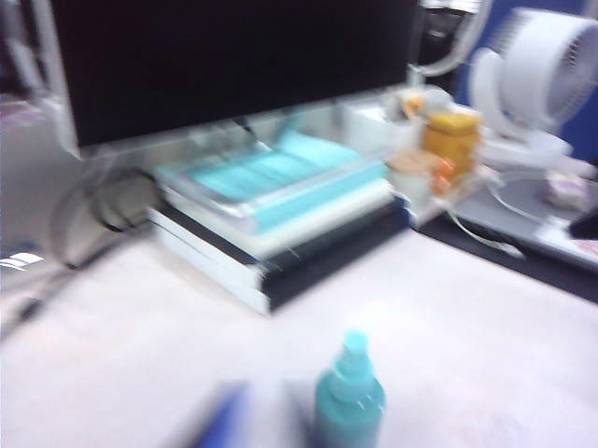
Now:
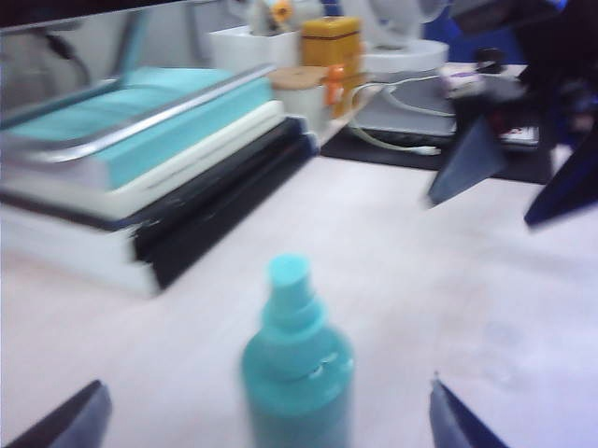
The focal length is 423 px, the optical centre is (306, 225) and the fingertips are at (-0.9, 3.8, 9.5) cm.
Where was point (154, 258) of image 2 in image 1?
[273, 294]
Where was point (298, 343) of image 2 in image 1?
[350, 385]
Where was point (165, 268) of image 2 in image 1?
[277, 299]
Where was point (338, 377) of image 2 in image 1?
[371, 413]
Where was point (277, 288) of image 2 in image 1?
[345, 348]
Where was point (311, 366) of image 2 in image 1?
[355, 401]
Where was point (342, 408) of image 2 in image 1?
[371, 432]
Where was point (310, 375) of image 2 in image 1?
[354, 406]
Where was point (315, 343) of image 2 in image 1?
[360, 388]
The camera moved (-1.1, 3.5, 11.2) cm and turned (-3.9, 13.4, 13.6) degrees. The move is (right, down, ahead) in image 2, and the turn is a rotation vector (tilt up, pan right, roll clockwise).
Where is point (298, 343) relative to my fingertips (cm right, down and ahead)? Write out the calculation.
Match in image 1: (350, 385)
Lens distortion: small, but the shift is too small to rely on once the turn is undone
Depth ≈ 15.2 cm
Right of the camera = (x - centre x) * depth / focal length = (298 - 306) * 15.2 / 423 = -0.3 cm
Down from the camera = (y - centre y) * depth / focal length = (343 - 225) * 15.2 / 423 = 4.2 cm
From the fingertips = (right, down, depth) - fingertips = (-0.3, 4.2, 15.2) - (-0.9, 3.8, 9.5) = (0.6, 0.4, 5.7) cm
Is that point where the fingertips would close? no
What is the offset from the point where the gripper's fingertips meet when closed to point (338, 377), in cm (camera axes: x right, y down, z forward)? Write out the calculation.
Match in image 1: (371, 413)
Lens distortion: small
Without the rotation = (371, 413) rotated by (3.9, -13.4, -13.6) degrees = (309, 368)
Disparity in x = 309 - 338 = -29 px
Pixels from centre = 309 - 306 = 3 px
Depth = (focal length * move right - pixels from centre * move ahead) / disparity = (423 * (-1.1) - 3 * 11.2) / (-29) = (-465.3 - 33.6) / (-29) = -498.9 / (-29) = 17.2 cm
Right of the camera = (x - centre x) * depth / focal length = (338 - 306) * 17.2 / 423 = 1.3 cm
Down from the camera = (y - centre y) * depth / focal length = (377 - 225) * 17.2 / 423 = 6.2 cm
From the fingertips = (right, down, depth) - fingertips = (1.3, 6.2, 17.2) - (-0.9, 3.8, 9.5) = (2.2, 2.4, 7.7) cm
Is that point where the fingertips would close? no
